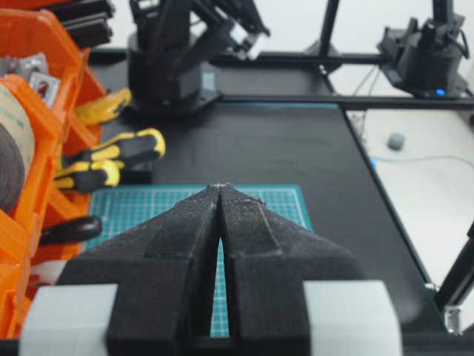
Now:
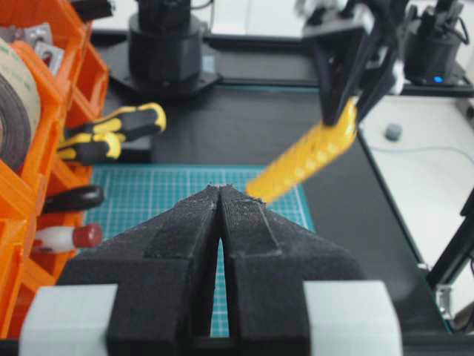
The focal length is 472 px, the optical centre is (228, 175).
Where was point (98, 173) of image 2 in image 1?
[99, 197]
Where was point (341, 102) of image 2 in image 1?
moved
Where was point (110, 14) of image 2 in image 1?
[107, 40]
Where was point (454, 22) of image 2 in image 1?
[456, 34]
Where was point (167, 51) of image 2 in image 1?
[166, 70]
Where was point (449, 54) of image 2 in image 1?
[451, 67]
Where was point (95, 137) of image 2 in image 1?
[93, 165]
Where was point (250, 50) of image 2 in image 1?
[250, 65]
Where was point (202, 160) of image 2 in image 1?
[203, 180]
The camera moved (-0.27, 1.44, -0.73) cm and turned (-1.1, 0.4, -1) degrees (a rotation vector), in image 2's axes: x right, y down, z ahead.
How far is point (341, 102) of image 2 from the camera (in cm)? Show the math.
Same point in image 1: it moved, so can't triangulate
Depth ≈ 36.2 cm
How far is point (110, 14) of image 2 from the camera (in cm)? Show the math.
Same point in image 1: (107, 40)
Lens distortion: small
Without the rotation = (107, 40) rotated by (1.1, -0.4, 1) degrees = (105, 28)
Disparity in y = 28 - 14 = 14 px
Pixels from centre = 28 - 175 = -147 px
Depth = (focal length × move down - pixels from centre × move ahead) / disparity = (472 × 1.44 - (-147) × (-0.73)) / 14 = (679.68 - 107.31) / 14 = 572.37 / 14 = 40.9 cm
